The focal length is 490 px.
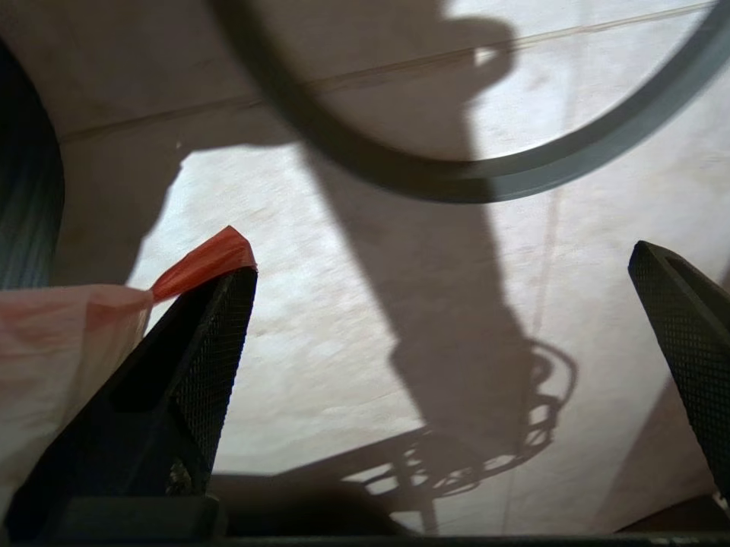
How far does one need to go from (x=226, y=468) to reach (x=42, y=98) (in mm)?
305

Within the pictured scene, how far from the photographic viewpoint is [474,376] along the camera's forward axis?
1.303ft

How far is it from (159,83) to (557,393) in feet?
1.35

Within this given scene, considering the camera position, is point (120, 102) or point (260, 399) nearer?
point (120, 102)

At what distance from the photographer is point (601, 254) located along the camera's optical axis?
1.089 ft

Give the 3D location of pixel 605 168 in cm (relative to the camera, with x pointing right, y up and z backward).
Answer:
(14.2, 6.3, -27.9)

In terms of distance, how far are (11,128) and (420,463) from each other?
0.42m

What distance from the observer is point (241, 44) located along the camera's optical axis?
0.19 m

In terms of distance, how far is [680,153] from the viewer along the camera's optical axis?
28.3 centimetres

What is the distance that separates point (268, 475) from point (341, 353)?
6.31 inches

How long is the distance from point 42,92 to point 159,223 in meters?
0.07

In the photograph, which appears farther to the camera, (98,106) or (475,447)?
(475,447)

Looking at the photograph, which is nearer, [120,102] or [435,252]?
[120,102]

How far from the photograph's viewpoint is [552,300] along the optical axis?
0.35m

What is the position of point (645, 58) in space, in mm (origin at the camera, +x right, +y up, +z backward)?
(142, 109, -235)

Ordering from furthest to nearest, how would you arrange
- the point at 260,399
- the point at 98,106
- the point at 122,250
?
the point at 260,399
the point at 122,250
the point at 98,106

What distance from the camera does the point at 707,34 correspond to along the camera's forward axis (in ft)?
0.75

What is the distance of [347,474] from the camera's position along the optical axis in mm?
459

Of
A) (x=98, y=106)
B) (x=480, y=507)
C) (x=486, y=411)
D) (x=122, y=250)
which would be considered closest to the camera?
(x=98, y=106)

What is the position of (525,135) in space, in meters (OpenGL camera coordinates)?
(0.084, 0.073, -0.252)

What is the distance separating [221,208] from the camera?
0.806ft

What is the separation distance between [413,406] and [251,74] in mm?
292

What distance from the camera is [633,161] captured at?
0.28 metres
